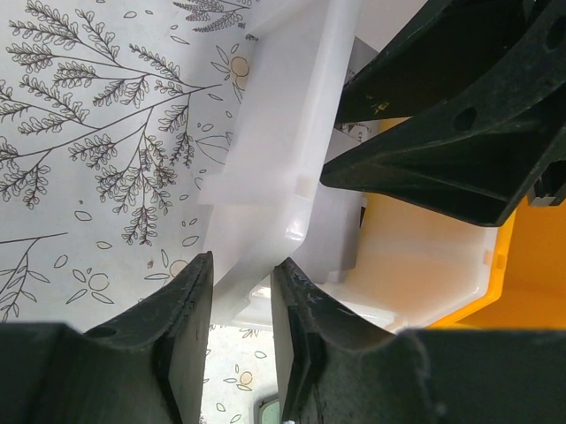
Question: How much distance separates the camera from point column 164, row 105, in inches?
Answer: Roughly 6.8 inches.

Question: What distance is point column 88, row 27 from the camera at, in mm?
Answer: Roughly 154 millimetres.

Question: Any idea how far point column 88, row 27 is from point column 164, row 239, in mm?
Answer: Roughly 97 millimetres.

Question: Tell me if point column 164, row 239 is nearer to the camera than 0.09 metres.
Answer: No.

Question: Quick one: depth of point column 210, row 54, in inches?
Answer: Roughly 7.3 inches.

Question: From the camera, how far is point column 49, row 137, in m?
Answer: Roughly 0.146 metres.

